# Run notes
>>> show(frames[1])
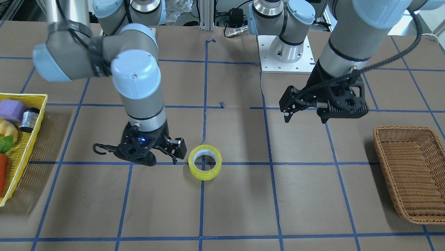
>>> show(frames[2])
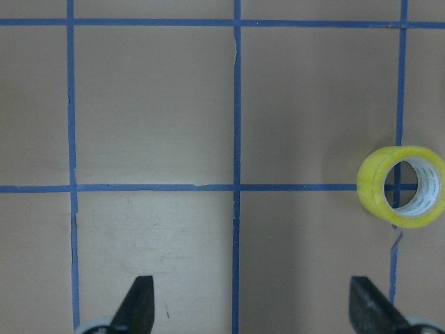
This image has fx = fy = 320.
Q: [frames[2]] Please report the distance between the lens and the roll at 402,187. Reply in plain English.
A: The range from the camera to the roll at 402,187 is 49.2 cm.
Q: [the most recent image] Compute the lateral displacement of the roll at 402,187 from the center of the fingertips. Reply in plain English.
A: The TCP must translate sideways to align with the roll at 402,187, by 25.7 cm right.
